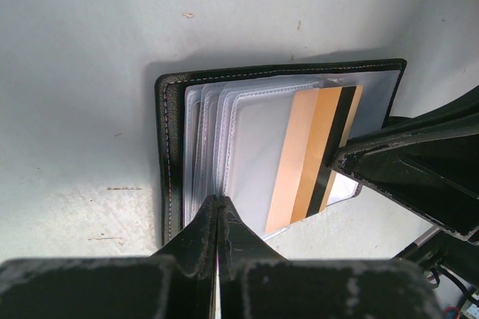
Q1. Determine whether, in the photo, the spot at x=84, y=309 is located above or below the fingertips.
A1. below

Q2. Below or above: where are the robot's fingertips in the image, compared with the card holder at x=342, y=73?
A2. below

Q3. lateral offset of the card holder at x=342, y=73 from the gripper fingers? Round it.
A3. 7cm right

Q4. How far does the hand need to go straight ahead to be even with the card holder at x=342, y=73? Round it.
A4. 6cm

